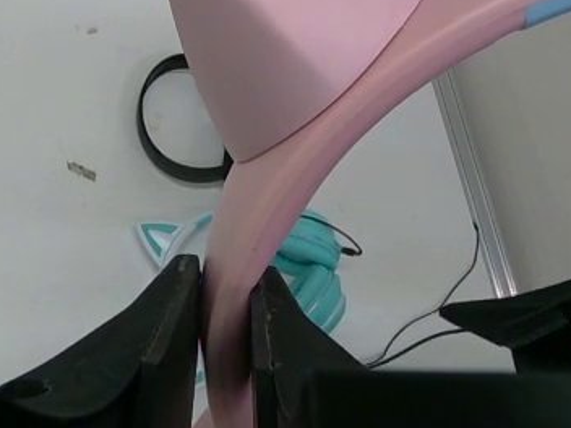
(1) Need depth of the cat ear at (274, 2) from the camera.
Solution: Around 10.8 centimeters.
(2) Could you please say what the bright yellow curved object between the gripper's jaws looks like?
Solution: It's pink, not yellow, and smooth.
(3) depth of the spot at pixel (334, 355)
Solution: Around 9.1 centimeters.
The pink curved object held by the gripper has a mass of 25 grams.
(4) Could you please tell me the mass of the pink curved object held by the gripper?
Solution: The pink curved object has a mass of 25 grams.
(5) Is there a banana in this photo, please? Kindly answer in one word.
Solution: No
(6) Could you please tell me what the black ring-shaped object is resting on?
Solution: On the white surface
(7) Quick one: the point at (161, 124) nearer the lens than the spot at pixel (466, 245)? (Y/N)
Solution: Y.
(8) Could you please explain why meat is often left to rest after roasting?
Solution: Resting lets the juices settle back through the meat, so less is lost when it is carved.
